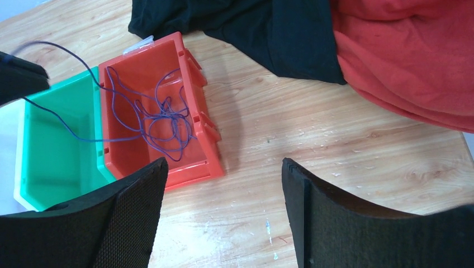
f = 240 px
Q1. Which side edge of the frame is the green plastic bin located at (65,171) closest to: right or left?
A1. left

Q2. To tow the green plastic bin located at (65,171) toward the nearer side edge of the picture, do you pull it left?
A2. yes

